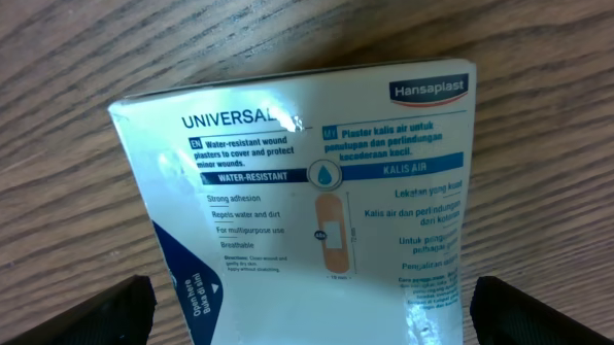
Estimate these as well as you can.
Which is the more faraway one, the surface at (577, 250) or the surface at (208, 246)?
The surface at (577, 250)

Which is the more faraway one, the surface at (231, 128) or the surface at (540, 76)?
The surface at (540, 76)

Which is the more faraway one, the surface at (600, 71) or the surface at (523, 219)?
The surface at (523, 219)

